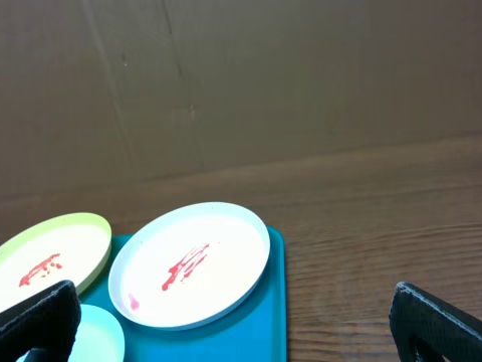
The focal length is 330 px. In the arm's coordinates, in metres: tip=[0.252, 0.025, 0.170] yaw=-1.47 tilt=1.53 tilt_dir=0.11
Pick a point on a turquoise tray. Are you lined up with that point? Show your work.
Turquoise tray: pixel (246, 337)
Spot straight below the gripper: below the picture
Error right in the picture ≈ -0.025 m
Error up in the picture ≈ 0.125 m
Picture right, in the arm's axes = (cos(yaw), sin(yaw)) = (cos(-1.47), sin(-1.47)) = (0.101, -0.995)
Picture up, in the arm's axes = (-sin(yaw), cos(yaw)) = (0.995, 0.101)
Move = error right · picture right + error up · picture up = -0.025 · (0.101, -0.995) + 0.125 · (0.995, 0.101) = (0.122, 0.038) m
New position = tip + move = (0.252, 0.025) + (0.122, 0.038) = (0.374, 0.063) m
Distance to move = √(0.122² + 0.038²) = 0.128 m
Lined up (within 0.02 m)? 0.128 ≥ 0.02, so no
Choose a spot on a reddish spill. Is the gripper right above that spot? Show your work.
Reddish spill: pixel (194, 256)
Spot straight below the gripper: below the picture
Error right in the picture ≈ -0.083 m
Error up in the picture ≈ 0.236 m
Picture right, in the arm's axes = (cos(yaw), sin(yaw)) = (cos(-1.47), sin(-1.47)) = (0.101, -0.995)
Picture up, in the arm's axes = (-sin(yaw), cos(yaw)) = (0.995, 0.101)
Move = error right · picture right + error up · picture up = -0.083 · (0.101, -0.995) + 0.236 · (0.995, 0.101) = (0.226, 0.106) m
New position = tip + move = (0.252, 0.025) + (0.226, 0.106) = (0.478, 0.131) m
Distance to move = √(0.226² + 0.106²) = 0.250 m
Lined up (within 0.02 m)? 0.250 ≥ 0.02, so no
